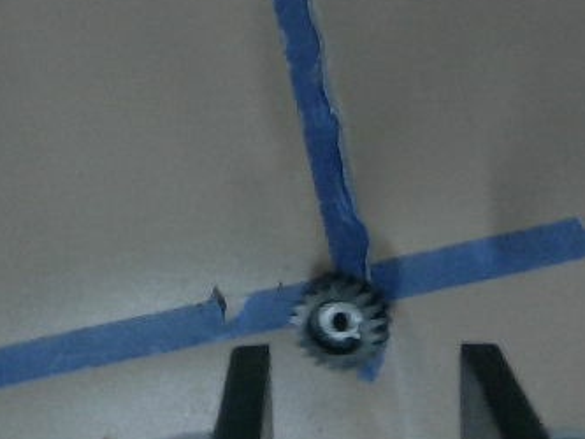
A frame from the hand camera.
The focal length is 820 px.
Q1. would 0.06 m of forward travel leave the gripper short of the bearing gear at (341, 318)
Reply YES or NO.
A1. NO.

